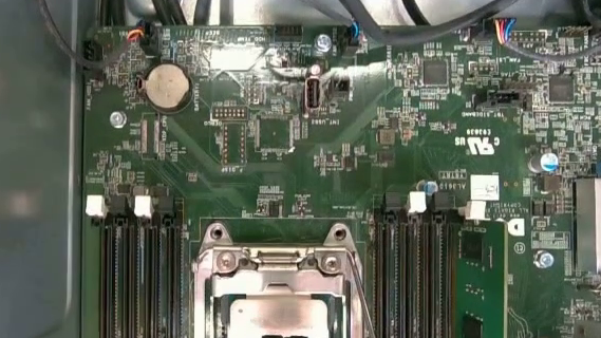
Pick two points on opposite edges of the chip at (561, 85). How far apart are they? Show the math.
Actual size ≈ 1.2 cm
Endpoints: (561, 75), (561, 101)
Size in pixels = 101 − 75 = 26 px
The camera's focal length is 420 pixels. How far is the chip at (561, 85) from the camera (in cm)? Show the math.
Depth = focal length × actual size ÷ size in pixels = 420 × 1.2 ÷ 26 = 19.4 cm
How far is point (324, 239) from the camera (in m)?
0.190
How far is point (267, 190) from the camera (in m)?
0.192
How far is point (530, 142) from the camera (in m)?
0.190
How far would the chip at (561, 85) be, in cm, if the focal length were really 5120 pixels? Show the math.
Depth = focal length × actual size ÷ size in pixels = 5120 × 1.2 ÷ 26 = 236.3 cm
